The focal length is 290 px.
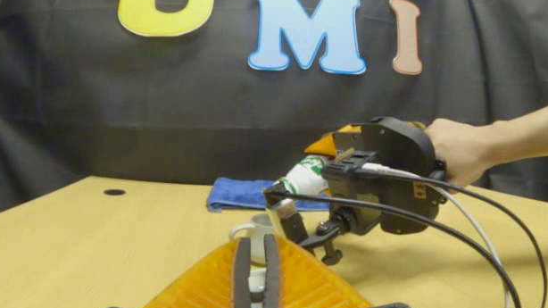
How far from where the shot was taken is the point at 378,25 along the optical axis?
2.846 feet

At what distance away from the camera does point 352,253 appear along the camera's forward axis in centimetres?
43.9

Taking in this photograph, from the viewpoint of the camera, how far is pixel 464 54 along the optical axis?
88.2 cm

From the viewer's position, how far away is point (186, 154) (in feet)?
2.691

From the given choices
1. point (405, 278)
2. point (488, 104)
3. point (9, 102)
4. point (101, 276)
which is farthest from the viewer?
point (488, 104)

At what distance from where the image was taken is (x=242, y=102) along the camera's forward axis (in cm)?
81.4

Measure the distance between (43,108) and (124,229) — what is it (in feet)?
1.920

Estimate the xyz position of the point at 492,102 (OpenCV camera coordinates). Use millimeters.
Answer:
(833, -176, 829)

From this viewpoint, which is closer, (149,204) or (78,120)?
(149,204)

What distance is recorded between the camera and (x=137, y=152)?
31.47 inches

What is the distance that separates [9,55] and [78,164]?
1.647ft

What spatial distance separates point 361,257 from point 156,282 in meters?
0.306

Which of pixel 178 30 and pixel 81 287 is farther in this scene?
pixel 178 30

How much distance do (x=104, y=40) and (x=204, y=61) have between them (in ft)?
1.106

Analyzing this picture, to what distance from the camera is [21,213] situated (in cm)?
40.5

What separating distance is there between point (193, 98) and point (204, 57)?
0.477 feet

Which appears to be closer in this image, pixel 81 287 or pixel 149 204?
pixel 81 287

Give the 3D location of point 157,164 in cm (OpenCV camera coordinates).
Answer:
(-35.3, 4.6, 82.0)

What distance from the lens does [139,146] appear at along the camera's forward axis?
0.796 metres

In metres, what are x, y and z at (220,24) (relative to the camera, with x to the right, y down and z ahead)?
(-0.162, -0.446, 0.775)

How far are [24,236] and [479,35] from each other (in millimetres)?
1539

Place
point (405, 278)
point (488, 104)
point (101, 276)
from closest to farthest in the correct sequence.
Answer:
point (101, 276) → point (405, 278) → point (488, 104)

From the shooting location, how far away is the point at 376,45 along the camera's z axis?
0.873 meters
